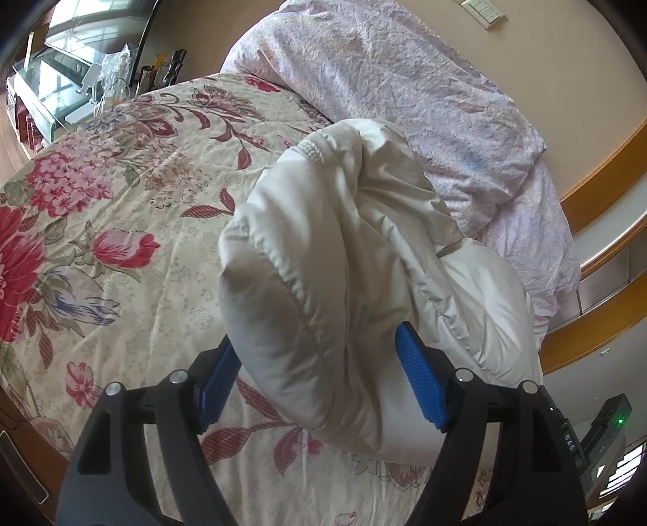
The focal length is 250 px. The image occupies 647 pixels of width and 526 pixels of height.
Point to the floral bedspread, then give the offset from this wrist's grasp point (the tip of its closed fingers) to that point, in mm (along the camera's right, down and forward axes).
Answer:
[121, 211], offset (-139, -72, -2)

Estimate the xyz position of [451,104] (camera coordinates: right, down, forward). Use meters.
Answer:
(0.246, -0.304, 0.353)

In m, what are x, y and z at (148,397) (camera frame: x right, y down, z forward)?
(-0.060, 0.046, 0.061)

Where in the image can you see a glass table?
[53, 89]

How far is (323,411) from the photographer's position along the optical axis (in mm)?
93

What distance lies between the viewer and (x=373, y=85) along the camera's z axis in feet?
1.136

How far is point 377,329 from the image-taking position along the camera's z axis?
12.1cm

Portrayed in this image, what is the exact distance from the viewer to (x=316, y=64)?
32.1 cm

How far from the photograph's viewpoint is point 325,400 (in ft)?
0.305

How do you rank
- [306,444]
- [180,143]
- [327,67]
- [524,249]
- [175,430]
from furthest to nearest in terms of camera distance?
[524,249]
[327,67]
[180,143]
[306,444]
[175,430]

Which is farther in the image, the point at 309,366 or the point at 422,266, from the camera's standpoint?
the point at 422,266

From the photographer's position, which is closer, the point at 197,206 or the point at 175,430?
the point at 175,430

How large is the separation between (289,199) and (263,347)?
5.7cm

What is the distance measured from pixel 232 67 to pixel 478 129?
48.6 centimetres

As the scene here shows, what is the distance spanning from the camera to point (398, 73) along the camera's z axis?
13.50 inches

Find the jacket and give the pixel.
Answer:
(324, 251)

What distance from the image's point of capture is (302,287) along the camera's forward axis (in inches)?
3.37

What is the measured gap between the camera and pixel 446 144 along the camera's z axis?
1.262ft

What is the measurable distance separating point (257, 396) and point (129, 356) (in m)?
0.080

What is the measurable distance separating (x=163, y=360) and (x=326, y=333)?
9.5 centimetres
